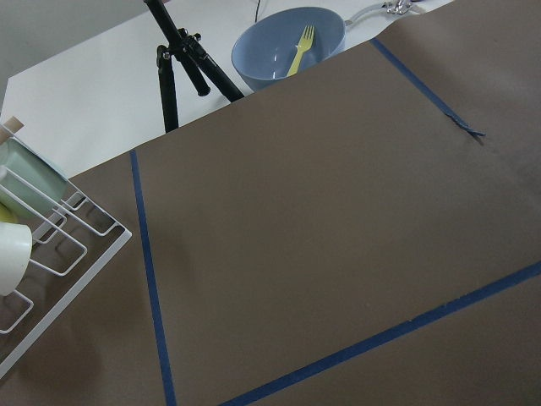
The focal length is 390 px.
1. is pixel x=248, y=150 further away than 96 cm from cam
Yes or no?
no
2. How far away from the viewer does pixel x=430, y=154 sit?
44.2 cm, roughly.
3. Can you tell me which is farther away, pixel x=353, y=320 or pixel x=291, y=247?
pixel x=291, y=247
